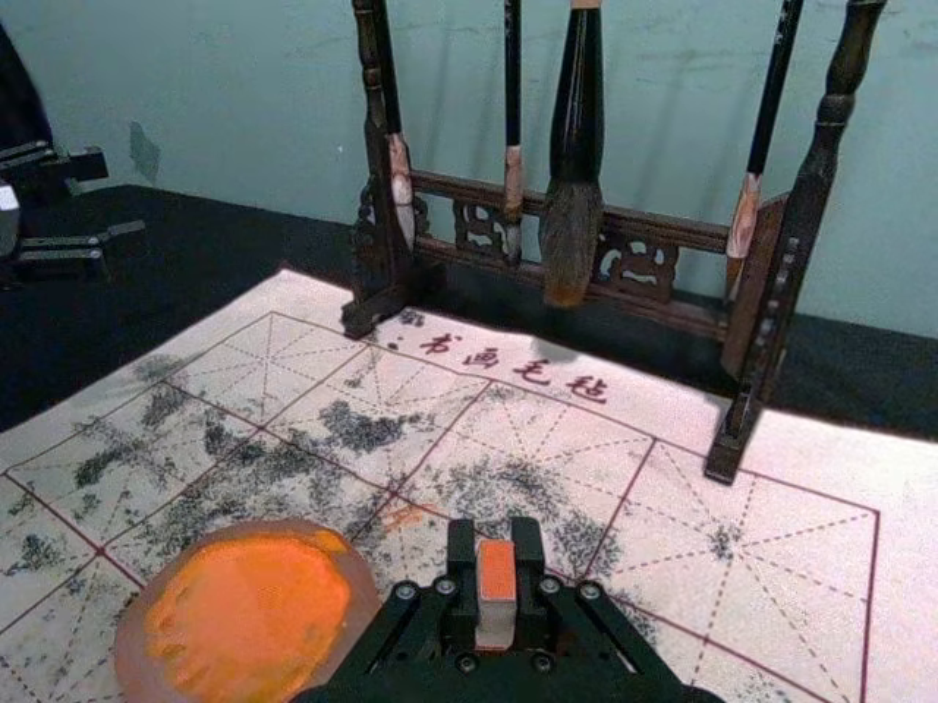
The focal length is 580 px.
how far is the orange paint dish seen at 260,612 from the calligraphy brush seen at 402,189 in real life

24.9 cm

